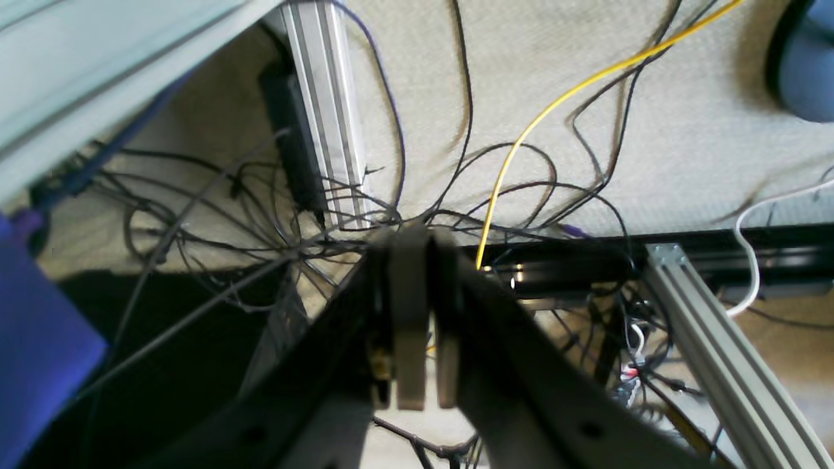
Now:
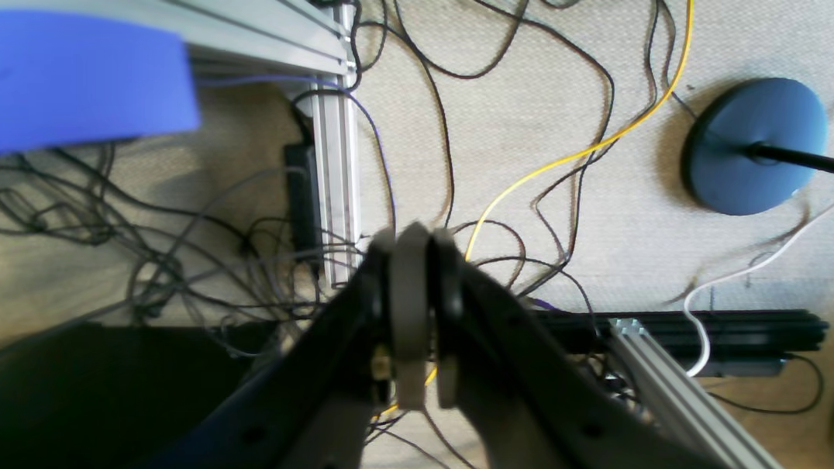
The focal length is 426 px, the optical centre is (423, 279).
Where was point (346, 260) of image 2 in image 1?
[351, 203]
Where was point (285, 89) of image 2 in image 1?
out of view
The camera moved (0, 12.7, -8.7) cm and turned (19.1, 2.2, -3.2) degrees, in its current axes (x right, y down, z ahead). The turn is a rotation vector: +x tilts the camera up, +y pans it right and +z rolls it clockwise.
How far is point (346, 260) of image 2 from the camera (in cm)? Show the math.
In image 1: (351, 203)
Lens distortion: small
Without the rotation = (351, 203) rotated by (-19.1, -2.2, 3.2) degrees = (335, 342)
Shift in y = 342 - 260 = 82 px
Pixels from centre = 342 - 279 = 63 px
Depth = (focal length × move down - pixels from centre × move ahead) / shift = (426 × 12.7 - 63 × (-8.7)) / 82 = (5410.2 - (-548.1)) / 82 = 5958.3 / 82 = 72.7 cm
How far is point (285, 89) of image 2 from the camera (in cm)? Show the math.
In image 1: out of view, so can't triangulate
Depth ≈ 66.5 cm
